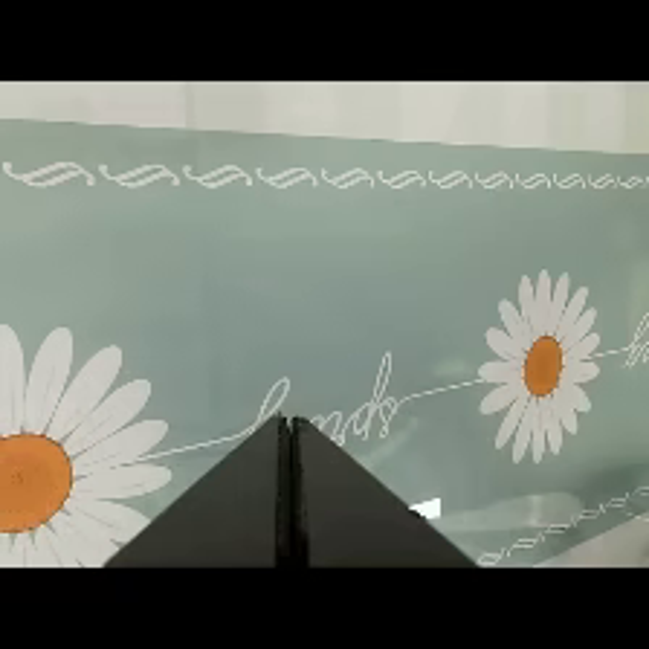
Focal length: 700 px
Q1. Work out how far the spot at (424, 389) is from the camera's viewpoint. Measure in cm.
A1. 37.2 cm.

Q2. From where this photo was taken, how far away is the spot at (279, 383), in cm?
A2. 31.9 cm.

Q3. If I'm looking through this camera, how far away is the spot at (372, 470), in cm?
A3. 35.6 cm.

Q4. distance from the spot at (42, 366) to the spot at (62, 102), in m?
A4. 0.096 m.

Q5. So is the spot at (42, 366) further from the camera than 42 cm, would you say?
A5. No.

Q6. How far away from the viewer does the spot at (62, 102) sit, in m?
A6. 0.251 m.

